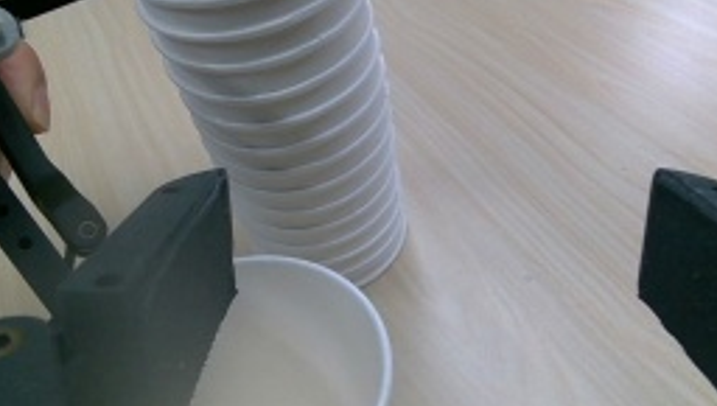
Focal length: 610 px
The image puts the cup at pixel (331,368) at a depth of 22.7 centimeters.
The camera is separated from the point at (57,46) by 55.0 centimeters.
When the point at (508,205) and the point at (9,214) are compared by camera distance, the farther is the point at (508,205).
